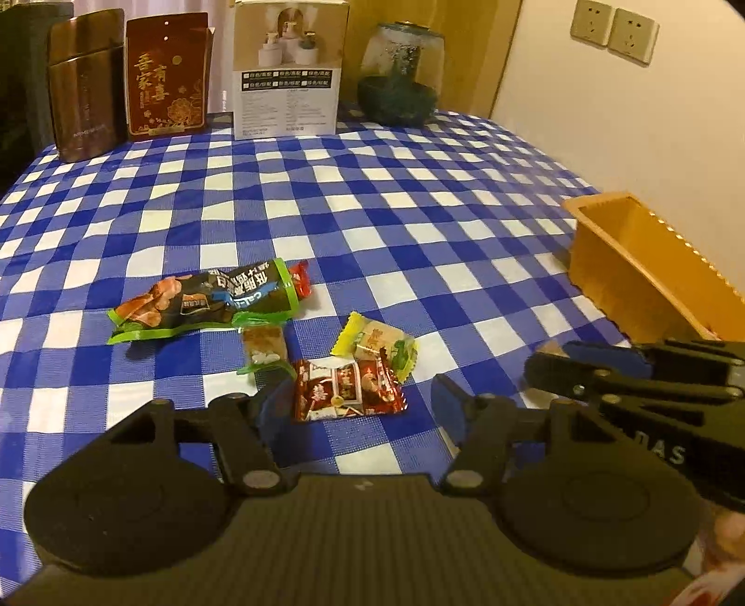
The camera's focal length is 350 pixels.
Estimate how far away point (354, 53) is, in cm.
45.9
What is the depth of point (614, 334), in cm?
22.3
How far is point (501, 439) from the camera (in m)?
0.073
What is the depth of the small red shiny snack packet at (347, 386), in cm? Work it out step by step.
Physical size ≈ 2.5 cm
Edge pixels: (346, 364), (350, 416)
Apparent size = √((350 − 346)² + (416 − 364)²) = 52 px
Distance from the camera = focal length × physical size ÷ apparent size = 350 × 2.5 ÷ 52 = 16.8 cm
